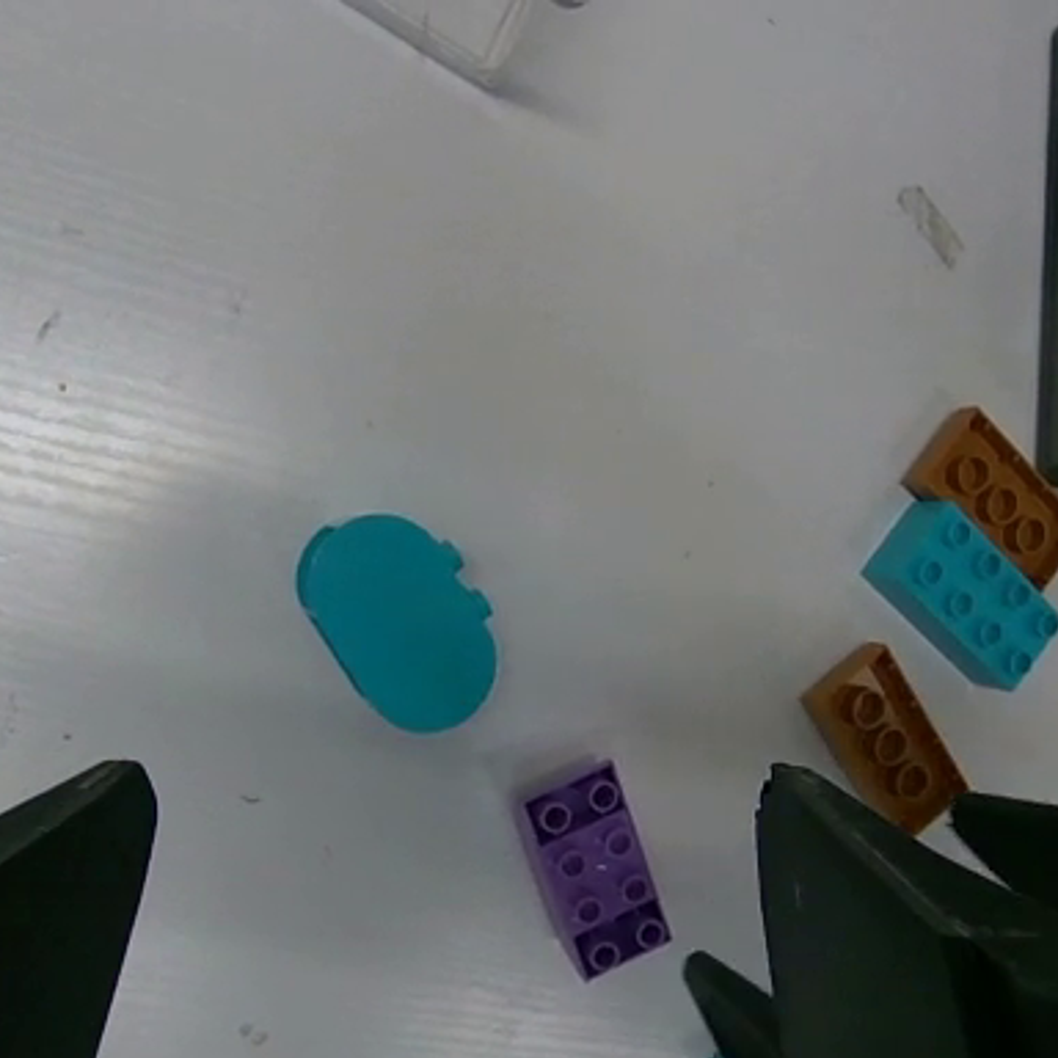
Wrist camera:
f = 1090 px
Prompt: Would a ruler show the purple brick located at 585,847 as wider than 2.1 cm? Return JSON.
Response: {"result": true}

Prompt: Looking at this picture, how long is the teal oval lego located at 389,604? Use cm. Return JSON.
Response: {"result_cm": 6.2}

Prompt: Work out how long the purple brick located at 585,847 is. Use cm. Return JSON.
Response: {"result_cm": 6.1}

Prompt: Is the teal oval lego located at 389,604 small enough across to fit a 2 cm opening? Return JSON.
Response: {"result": false}

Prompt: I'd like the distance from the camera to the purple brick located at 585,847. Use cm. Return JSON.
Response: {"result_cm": 32.8}

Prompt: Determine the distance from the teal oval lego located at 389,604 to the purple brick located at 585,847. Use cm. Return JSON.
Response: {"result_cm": 9.8}

